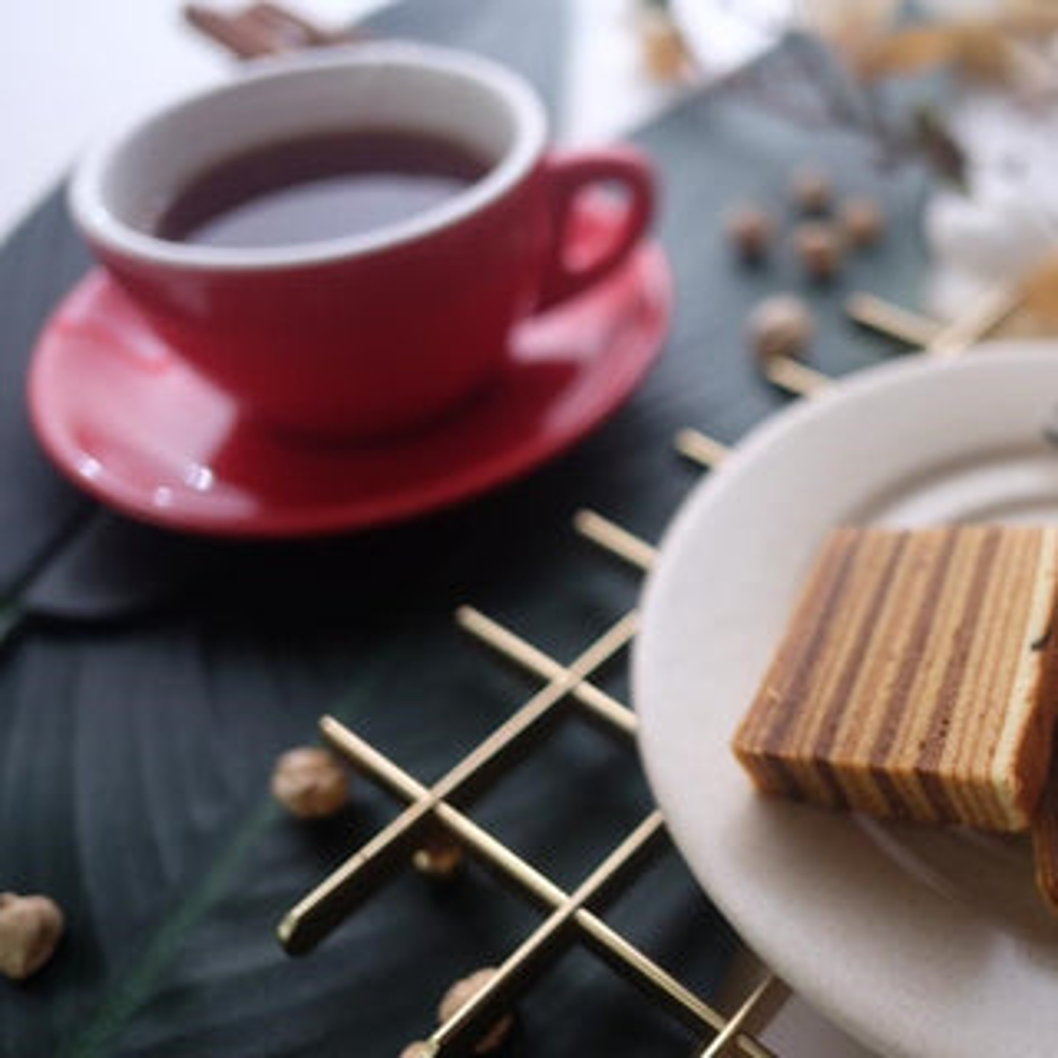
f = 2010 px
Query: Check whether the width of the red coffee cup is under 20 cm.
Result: Yes
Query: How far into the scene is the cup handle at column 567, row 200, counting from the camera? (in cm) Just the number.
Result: 45.2
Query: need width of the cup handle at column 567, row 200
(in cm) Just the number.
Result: 2.3
